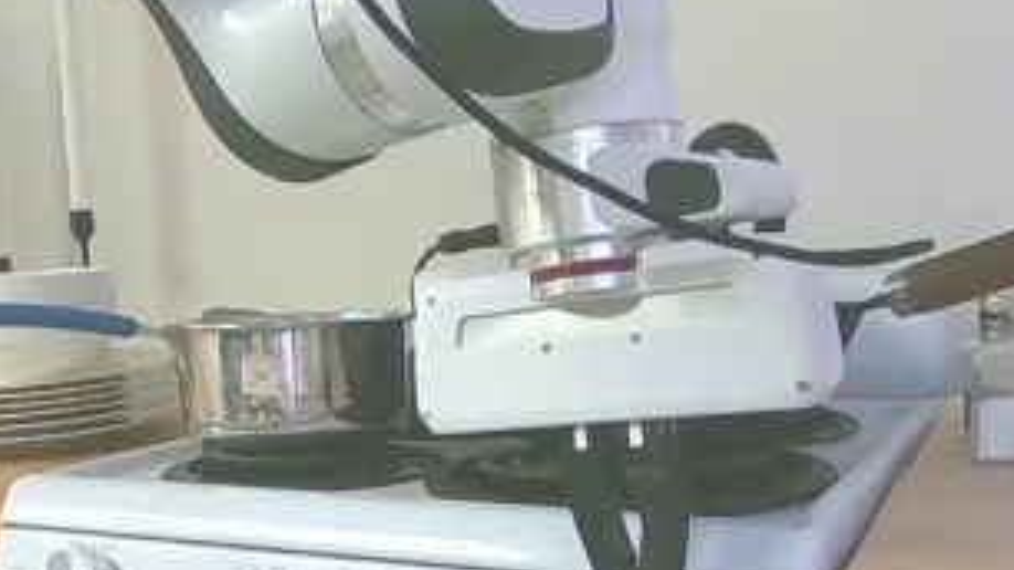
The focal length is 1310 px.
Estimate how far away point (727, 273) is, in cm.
53.6
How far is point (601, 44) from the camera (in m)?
0.515
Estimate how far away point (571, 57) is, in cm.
50.5
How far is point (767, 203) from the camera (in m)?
0.524
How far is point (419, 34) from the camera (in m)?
0.475
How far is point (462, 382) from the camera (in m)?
0.617
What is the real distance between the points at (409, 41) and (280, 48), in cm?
6.9
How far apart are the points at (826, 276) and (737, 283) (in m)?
0.038
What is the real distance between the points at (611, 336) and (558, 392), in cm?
3.7
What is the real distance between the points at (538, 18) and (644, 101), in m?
0.082
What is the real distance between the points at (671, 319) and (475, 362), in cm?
10.2
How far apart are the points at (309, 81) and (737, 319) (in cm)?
19.7
